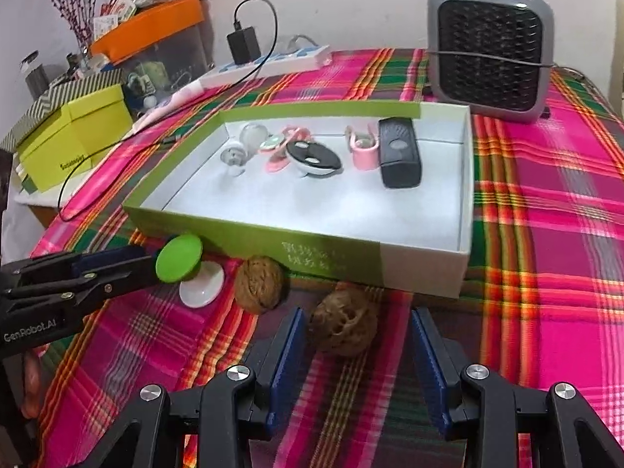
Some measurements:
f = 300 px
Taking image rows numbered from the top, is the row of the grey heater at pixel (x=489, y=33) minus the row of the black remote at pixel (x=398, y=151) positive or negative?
negative
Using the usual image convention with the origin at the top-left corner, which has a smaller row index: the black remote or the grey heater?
the grey heater
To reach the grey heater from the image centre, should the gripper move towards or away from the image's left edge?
away from
